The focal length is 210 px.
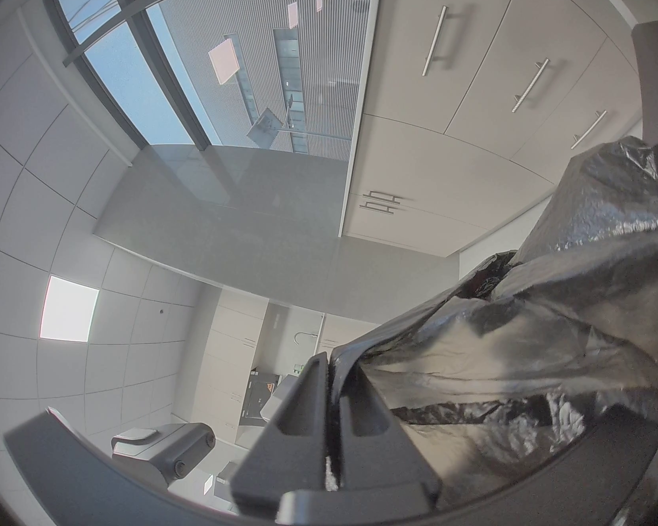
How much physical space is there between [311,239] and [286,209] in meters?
0.25

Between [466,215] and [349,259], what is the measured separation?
0.63m

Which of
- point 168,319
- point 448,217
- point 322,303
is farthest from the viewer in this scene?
point 168,319

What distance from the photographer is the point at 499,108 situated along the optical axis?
298mm

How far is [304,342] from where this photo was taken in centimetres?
255.1

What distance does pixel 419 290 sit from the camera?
43.20 inches

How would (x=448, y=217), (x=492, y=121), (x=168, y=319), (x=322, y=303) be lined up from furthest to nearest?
1. (x=168, y=319)
2. (x=322, y=303)
3. (x=448, y=217)
4. (x=492, y=121)

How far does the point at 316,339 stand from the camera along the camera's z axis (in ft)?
8.39

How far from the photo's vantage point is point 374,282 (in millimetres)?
1107

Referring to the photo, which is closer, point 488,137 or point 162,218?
point 488,137

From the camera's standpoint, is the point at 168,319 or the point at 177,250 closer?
the point at 177,250

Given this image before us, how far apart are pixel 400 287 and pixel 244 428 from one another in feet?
8.94

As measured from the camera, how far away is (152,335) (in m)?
1.88

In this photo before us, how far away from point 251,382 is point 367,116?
288.2 cm

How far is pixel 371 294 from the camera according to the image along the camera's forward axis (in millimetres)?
1092

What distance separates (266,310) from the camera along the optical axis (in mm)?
2511

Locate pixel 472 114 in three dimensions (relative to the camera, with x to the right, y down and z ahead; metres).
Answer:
(0.331, -0.334, 0.342)

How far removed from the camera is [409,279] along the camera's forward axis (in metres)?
1.11

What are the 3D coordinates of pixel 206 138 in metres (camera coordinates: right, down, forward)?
(-0.945, -0.940, 1.269)

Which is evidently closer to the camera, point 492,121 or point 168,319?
point 492,121

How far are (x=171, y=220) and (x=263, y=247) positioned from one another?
0.72 meters

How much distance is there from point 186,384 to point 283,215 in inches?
111.87

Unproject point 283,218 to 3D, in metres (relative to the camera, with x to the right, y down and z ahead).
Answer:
(-0.267, -0.260, 1.186)
